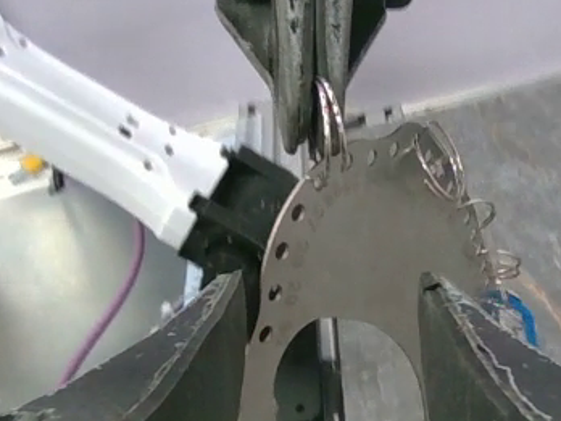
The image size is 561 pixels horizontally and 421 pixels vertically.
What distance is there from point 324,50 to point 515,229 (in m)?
0.447

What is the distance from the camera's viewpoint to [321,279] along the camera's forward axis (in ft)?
0.536

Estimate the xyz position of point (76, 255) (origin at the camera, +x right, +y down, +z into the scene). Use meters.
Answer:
(-0.195, 0.043, 0.692)

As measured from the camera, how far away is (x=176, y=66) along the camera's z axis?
765mm

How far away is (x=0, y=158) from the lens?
0.867 meters

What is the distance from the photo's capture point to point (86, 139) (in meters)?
0.444

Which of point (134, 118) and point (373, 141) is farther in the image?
point (134, 118)

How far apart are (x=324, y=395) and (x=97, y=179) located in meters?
0.216

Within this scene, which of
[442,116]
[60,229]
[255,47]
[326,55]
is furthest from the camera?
[60,229]

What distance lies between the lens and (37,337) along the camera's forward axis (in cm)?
62.7

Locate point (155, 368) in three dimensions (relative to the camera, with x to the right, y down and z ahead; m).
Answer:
(-0.016, 0.021, 0.094)

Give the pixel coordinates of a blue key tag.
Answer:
(515, 312)

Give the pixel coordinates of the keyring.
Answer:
[357,231]

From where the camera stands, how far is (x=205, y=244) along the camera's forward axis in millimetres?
455

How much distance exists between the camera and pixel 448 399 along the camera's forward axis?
10.2 cm

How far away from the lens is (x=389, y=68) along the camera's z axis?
76.1cm

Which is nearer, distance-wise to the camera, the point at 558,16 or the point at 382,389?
the point at 382,389

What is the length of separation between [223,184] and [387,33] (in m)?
0.350

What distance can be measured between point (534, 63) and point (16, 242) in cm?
58.4
